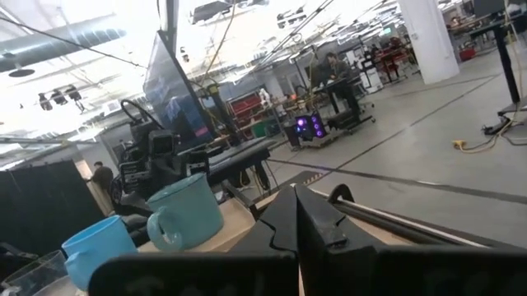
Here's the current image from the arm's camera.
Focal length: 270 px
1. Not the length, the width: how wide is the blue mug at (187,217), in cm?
11 cm.
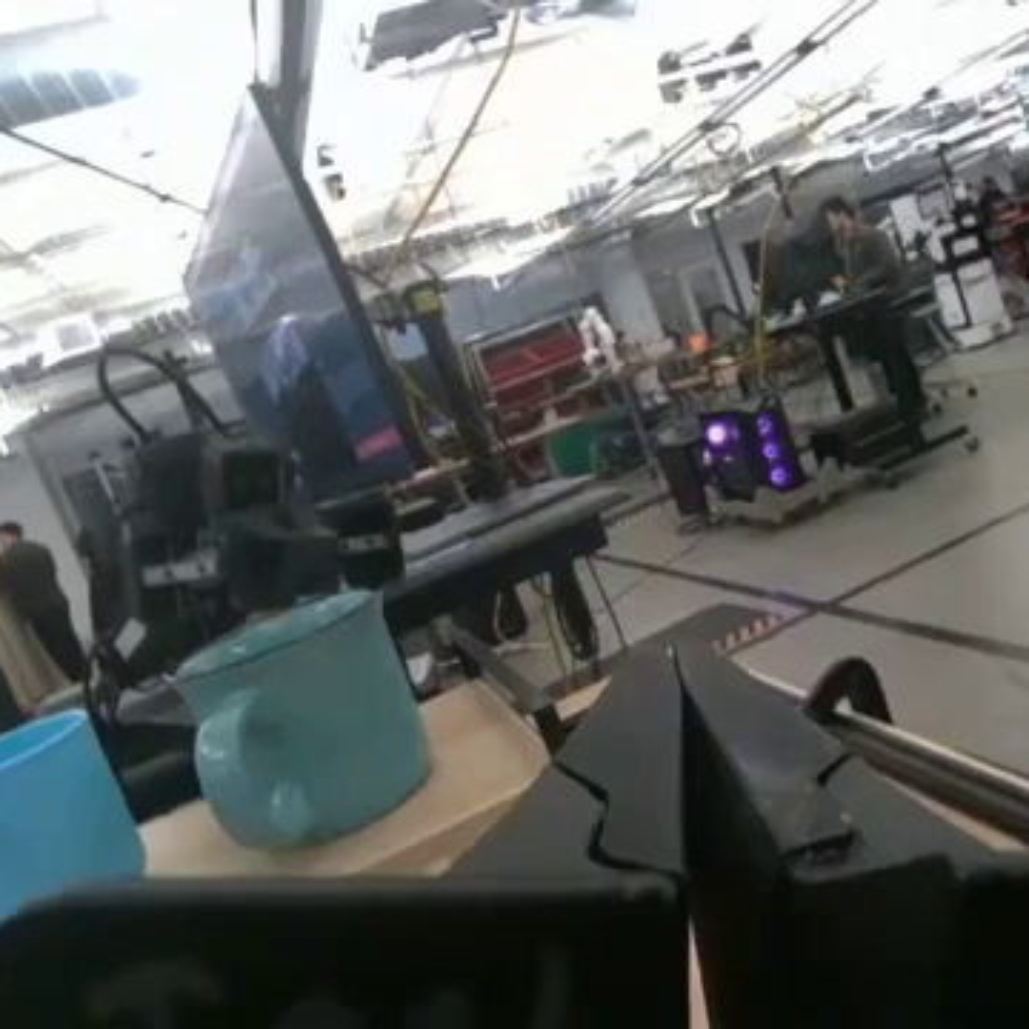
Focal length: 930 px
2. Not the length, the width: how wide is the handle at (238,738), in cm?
4 cm.
